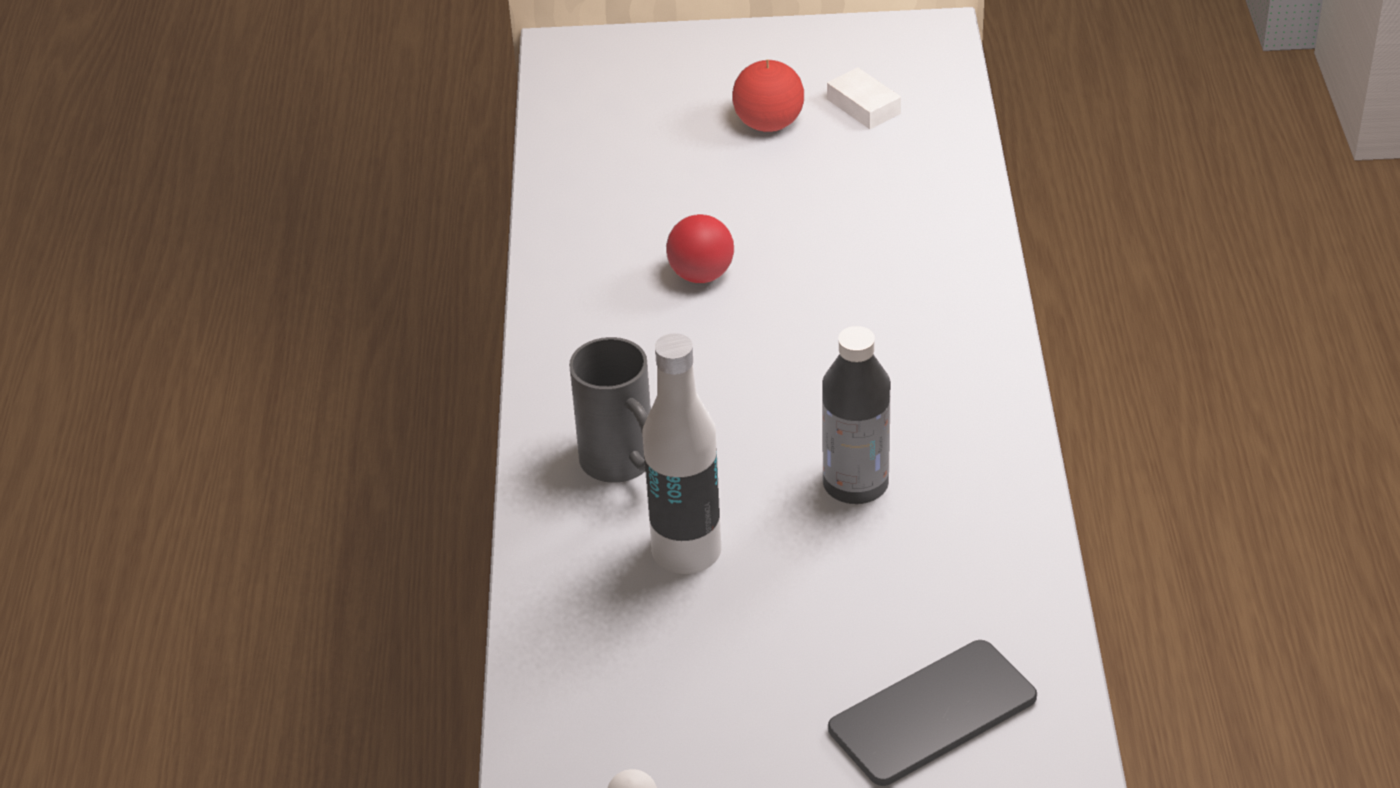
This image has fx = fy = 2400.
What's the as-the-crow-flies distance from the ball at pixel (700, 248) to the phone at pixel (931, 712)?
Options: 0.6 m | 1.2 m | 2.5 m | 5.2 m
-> 0.6 m
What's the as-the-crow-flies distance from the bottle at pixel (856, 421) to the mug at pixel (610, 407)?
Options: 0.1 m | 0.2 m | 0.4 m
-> 0.2 m
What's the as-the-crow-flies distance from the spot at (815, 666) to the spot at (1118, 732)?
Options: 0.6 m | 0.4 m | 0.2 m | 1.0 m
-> 1.0 m
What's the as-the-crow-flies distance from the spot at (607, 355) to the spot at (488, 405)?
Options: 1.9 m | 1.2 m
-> 1.2 m
